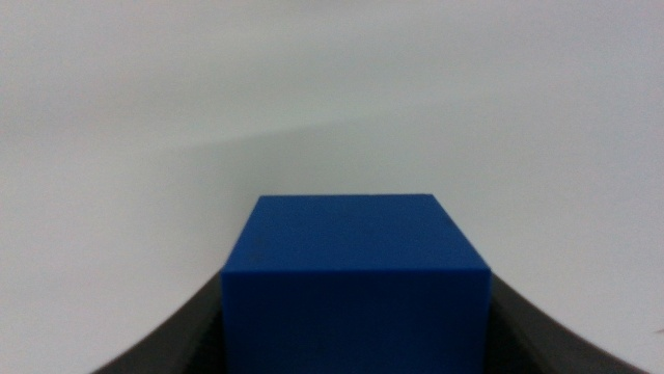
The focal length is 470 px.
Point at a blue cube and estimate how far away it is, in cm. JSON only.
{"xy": [356, 273], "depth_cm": 11.2}
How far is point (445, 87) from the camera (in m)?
0.284
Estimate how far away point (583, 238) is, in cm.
28.1
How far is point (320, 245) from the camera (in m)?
0.125
